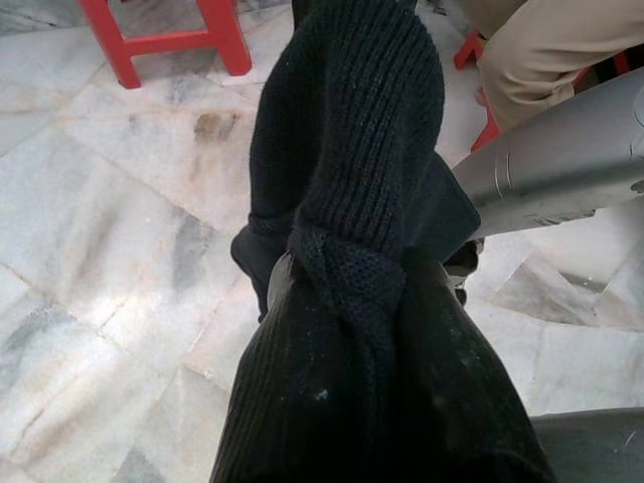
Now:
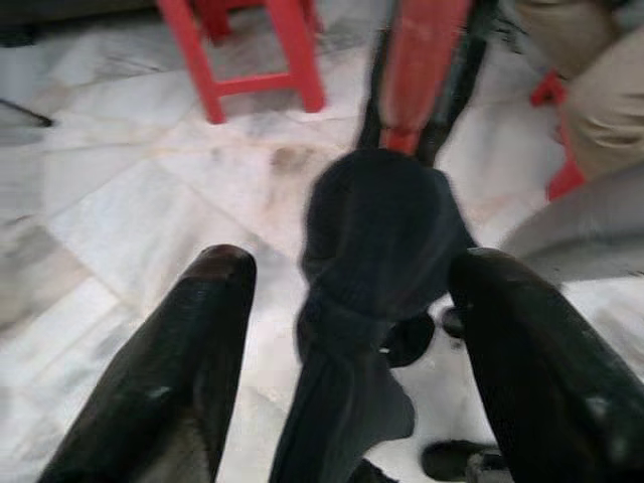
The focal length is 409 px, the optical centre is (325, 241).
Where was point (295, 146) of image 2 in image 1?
[219, 112]
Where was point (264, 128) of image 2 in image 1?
[184, 92]
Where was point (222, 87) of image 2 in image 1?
[134, 45]
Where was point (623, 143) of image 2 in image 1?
[535, 99]
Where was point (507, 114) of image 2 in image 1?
hidden
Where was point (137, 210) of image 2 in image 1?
[44, 186]
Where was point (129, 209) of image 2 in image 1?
[34, 185]
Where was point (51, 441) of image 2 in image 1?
out of view
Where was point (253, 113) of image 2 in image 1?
[171, 76]
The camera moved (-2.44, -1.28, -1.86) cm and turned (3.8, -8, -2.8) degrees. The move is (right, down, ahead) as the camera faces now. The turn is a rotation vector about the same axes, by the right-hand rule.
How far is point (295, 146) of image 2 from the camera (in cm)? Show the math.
In image 1: (219, 112)
Lens distortion: small
Corrected for the turn = (219, 112) rotated by (-3.8, 8, 2.8) degrees = (285, 141)
Shift in x = 285 - 295 = -10 px
Pixels from centre = 285 - 325 = -40 px
Depth = (focal length × move right - pixels from centre × move ahead) / shift = (409 × (-2.44) - (-40) × (-1.86)) / (-10) = (-997.96 - 74.4) / (-10) = -1072.36 / (-10) = 107.2 cm
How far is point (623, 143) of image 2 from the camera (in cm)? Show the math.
In image 1: (535, 99)
Lens distortion: small
Corrected for the turn = (535, 99) rotated by (-3.8, 8, 2.8) degrees = (615, 130)
Shift in y = 130 - 143 = -13 px
Pixels from centre = 130 - 241 = -111 px
Depth = (focal length × move down - pixels from centre × move ahead) / shift = (409 × (-1.28) - (-111) × (-1.86)) / (-13) = (-523.52 - 206.46) / (-13) = -729.98 / (-13) = 56.2 cm
